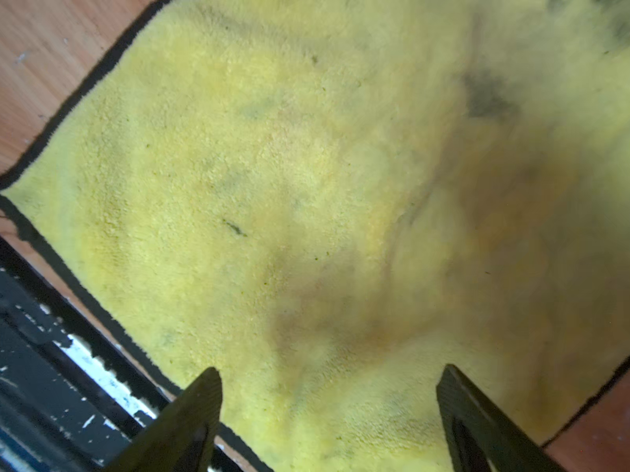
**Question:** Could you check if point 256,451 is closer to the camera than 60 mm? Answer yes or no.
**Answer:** no

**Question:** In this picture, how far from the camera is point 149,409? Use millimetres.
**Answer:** 144 mm

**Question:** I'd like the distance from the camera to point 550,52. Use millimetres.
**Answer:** 116 mm

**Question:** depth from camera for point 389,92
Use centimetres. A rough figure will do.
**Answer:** 12 cm

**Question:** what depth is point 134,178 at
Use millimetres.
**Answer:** 131 mm

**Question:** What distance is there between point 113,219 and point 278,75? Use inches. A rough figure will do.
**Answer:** 4 in

